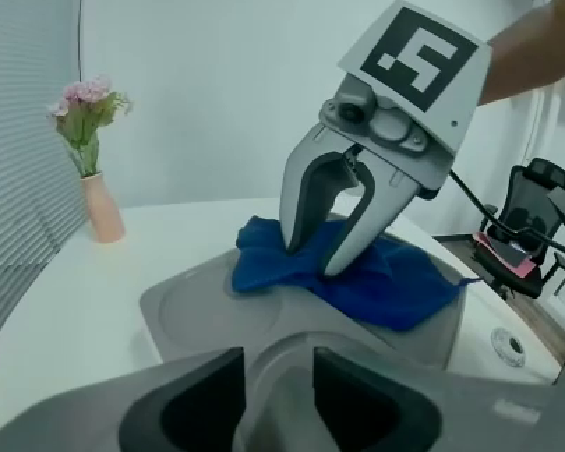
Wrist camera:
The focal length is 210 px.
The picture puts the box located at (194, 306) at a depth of 142 millimetres.
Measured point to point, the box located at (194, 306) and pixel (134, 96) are 1081 millimetres apart.
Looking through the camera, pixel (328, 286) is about 158 millimetres away.
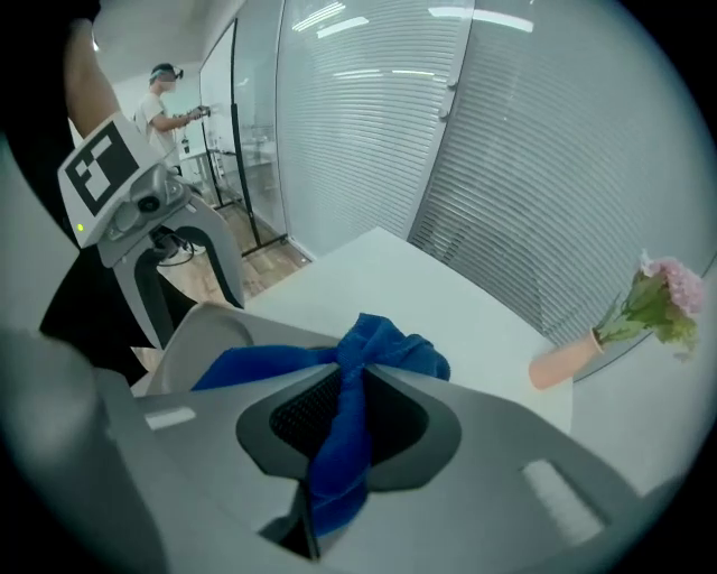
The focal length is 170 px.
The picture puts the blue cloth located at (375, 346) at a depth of 115 millimetres.
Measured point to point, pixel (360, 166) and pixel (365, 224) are 283 millimetres apart.
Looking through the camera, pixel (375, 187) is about 695 millimetres away.
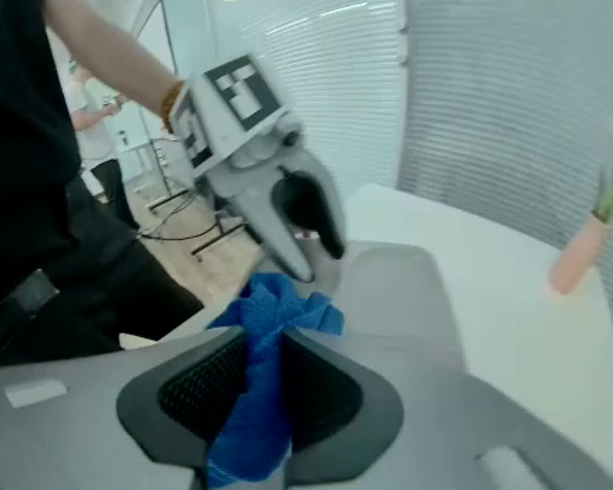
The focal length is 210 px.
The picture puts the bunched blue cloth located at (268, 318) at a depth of 110 millimetres.
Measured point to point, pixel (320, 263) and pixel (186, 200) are 2425 millimetres apart.
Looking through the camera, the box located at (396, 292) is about 196 millimetres away.
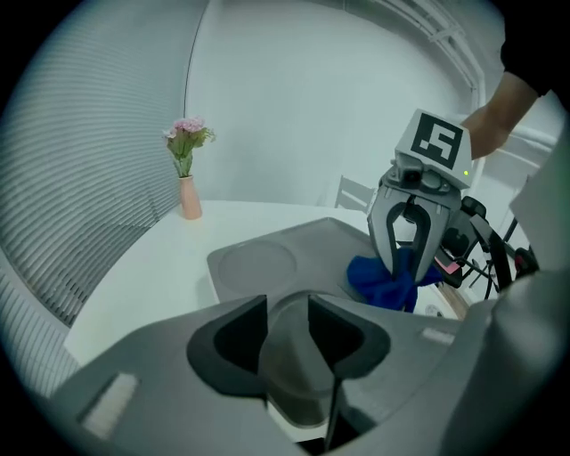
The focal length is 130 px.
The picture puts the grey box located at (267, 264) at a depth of 166 millimetres.
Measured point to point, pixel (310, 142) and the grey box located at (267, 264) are 1038 millimetres apart.
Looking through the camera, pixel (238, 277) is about 145 millimetres away.
